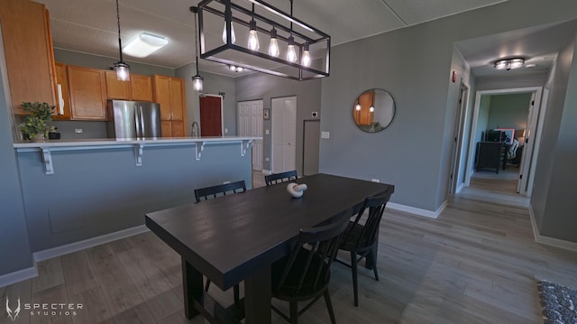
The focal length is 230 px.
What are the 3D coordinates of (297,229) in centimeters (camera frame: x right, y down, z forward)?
(5, 38, 131)

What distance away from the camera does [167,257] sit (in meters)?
2.34

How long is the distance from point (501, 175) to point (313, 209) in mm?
7593

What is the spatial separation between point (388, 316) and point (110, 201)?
2.93 meters

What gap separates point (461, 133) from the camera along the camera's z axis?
4.50 meters

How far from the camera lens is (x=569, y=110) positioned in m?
2.47

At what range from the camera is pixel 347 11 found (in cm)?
296

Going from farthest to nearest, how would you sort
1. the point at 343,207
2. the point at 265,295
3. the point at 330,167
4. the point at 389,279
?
the point at 330,167
the point at 389,279
the point at 343,207
the point at 265,295

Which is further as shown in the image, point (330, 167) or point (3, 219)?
point (330, 167)

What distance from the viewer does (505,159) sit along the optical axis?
7.37 meters

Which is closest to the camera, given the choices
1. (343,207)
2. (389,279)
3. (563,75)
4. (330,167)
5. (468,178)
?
(343,207)

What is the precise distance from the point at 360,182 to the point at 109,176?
8.94 feet

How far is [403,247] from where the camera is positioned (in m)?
2.60

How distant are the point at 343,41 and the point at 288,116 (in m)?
2.28

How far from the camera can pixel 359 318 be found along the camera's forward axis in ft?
5.40

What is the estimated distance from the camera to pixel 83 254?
7.75ft

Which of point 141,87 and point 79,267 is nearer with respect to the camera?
point 79,267

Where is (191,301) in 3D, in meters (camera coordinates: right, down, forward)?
(-0.67, 0.96, 1.62)

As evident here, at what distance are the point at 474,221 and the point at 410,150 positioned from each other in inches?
51.7

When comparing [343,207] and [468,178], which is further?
[468,178]

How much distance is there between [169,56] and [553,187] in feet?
21.3

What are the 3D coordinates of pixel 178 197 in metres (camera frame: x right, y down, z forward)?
(-1.49, 0.48, 3.18)

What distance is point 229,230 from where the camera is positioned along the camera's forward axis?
1288 mm
